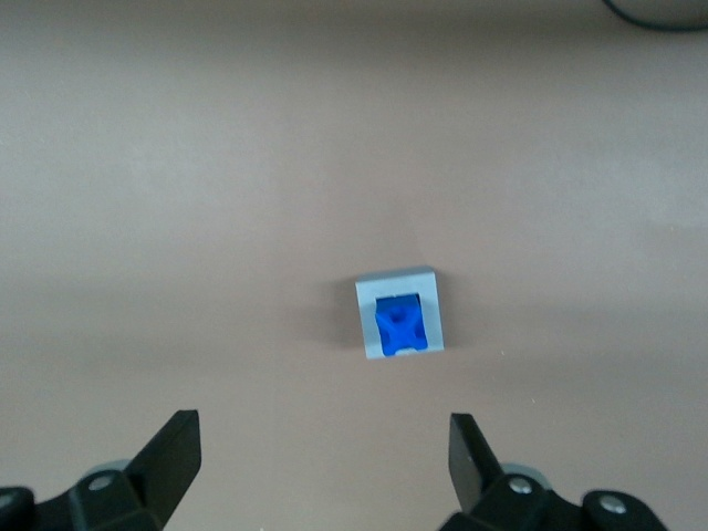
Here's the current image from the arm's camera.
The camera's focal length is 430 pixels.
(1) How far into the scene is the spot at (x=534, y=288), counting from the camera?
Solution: Looking through the camera, the spot at (x=534, y=288) is about 55.5 centimeters away.
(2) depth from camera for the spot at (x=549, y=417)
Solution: The camera depth at the spot at (x=549, y=417) is 57.1 centimeters.
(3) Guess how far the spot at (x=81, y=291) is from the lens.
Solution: The distance between the lens and the spot at (x=81, y=291) is 59.1 centimeters.
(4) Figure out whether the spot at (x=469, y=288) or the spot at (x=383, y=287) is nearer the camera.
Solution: Depth-wise, of the spot at (x=383, y=287) and the spot at (x=469, y=288), the nearer is the spot at (x=383, y=287).
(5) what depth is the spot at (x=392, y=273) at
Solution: The spot at (x=392, y=273) appears at a camera distance of 52.9 centimeters.
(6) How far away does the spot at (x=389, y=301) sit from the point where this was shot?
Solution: The distance from the camera to the spot at (x=389, y=301) is 48.2 centimeters.
